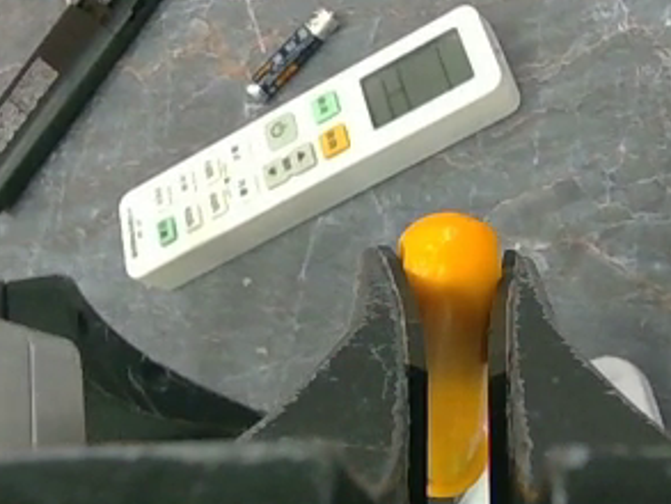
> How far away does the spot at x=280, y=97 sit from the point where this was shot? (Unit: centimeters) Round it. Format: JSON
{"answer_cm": 34}
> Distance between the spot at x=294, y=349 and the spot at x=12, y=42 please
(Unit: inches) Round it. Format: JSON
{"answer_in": 9}
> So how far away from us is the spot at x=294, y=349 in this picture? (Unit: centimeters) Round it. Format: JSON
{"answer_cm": 30}
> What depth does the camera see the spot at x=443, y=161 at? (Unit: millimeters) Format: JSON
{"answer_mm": 292}
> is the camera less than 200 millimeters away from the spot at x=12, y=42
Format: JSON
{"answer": false}
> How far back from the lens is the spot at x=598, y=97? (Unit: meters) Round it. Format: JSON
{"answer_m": 0.27}
